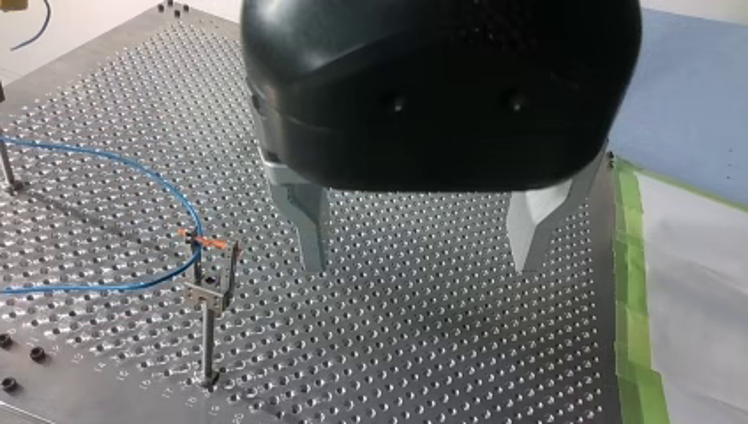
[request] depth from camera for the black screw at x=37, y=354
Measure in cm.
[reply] 43 cm
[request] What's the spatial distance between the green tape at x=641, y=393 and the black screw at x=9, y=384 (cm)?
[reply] 58 cm
